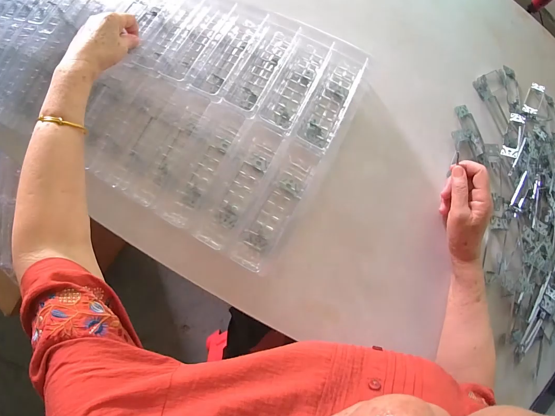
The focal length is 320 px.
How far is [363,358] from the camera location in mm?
304

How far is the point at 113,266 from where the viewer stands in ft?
3.521

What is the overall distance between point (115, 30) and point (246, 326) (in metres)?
0.534

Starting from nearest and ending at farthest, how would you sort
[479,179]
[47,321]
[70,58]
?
[47,321] < [70,58] < [479,179]

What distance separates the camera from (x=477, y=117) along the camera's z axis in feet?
1.537

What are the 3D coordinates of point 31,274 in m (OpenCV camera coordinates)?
(-0.222, 0.065, 0.227)

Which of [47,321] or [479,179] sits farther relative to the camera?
[479,179]

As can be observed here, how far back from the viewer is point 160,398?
0.194 meters

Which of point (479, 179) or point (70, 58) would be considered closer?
point (70, 58)

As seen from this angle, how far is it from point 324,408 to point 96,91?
0.500m

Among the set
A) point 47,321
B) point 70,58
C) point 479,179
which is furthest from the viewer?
point 479,179

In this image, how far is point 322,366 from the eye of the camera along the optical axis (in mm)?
285

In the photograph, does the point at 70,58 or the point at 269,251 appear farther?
the point at 269,251

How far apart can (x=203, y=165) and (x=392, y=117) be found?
293 mm

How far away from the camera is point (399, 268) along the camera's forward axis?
0.440 meters

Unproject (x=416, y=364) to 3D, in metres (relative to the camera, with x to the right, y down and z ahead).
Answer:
(0.157, 0.163, 0.290)

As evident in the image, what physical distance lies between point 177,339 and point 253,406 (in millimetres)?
1001

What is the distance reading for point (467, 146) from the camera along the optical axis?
457 millimetres

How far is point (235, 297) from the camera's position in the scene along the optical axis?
41.5 cm

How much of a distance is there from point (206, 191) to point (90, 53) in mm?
232

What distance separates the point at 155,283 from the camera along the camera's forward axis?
107.2 cm

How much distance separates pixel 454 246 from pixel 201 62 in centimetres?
44.1

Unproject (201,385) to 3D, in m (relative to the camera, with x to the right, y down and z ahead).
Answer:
(-0.053, 0.141, 0.220)
